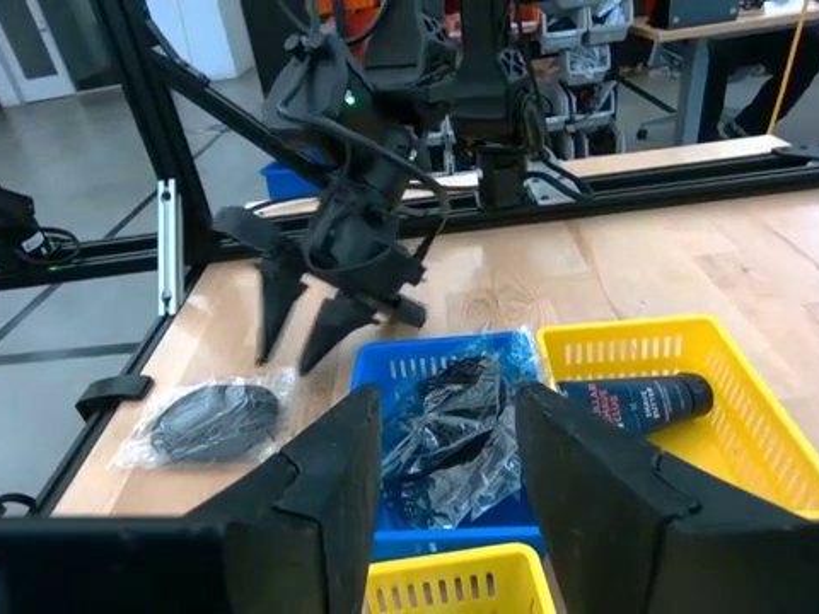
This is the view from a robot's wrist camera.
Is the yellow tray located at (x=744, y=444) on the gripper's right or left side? Right
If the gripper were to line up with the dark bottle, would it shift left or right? Right
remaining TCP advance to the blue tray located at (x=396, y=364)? 24.5 centimetres
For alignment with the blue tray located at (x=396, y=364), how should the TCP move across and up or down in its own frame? Left 0.9 centimetres and down 11.3 centimetres
